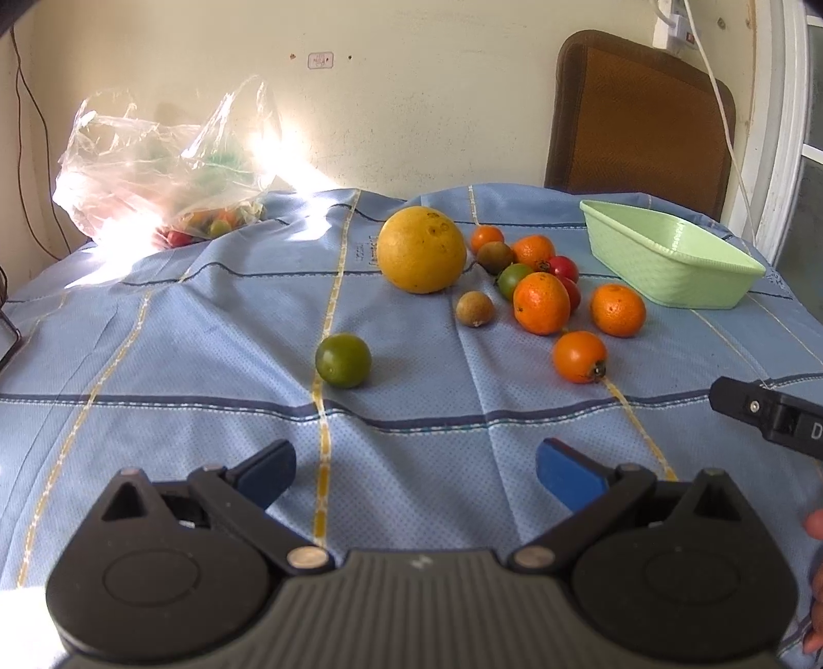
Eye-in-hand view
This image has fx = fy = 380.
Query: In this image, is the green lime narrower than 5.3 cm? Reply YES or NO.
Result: YES.
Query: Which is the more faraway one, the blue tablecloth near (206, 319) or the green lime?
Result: The blue tablecloth sits farther back.
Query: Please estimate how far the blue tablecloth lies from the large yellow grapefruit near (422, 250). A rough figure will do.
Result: About 15 cm apart.
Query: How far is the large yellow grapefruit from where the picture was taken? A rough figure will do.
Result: It's about 24 cm away.
